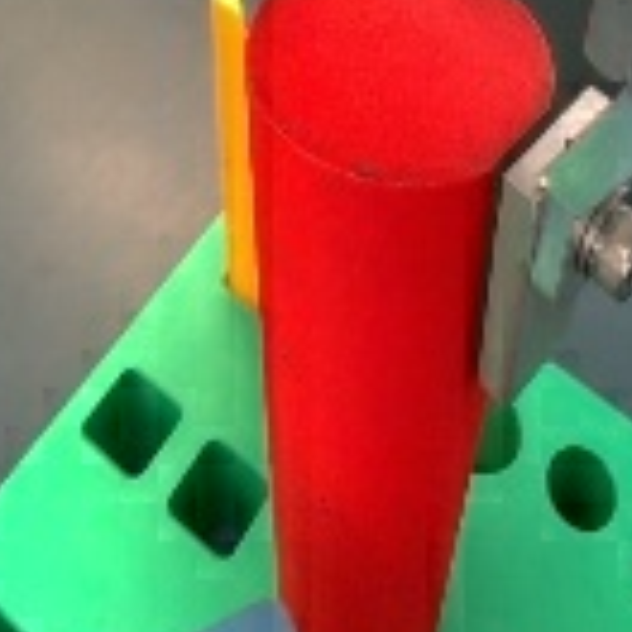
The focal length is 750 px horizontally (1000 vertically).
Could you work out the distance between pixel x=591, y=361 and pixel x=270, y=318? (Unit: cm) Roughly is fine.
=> 25 centimeters.
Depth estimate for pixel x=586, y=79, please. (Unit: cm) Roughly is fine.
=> 39 centimeters.
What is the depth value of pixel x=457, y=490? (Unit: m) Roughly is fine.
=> 0.17 meters.
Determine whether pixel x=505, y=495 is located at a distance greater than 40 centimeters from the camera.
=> No.
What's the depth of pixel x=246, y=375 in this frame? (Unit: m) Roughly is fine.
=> 0.28 meters.
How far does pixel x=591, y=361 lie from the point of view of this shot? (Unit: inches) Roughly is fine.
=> 14 inches.
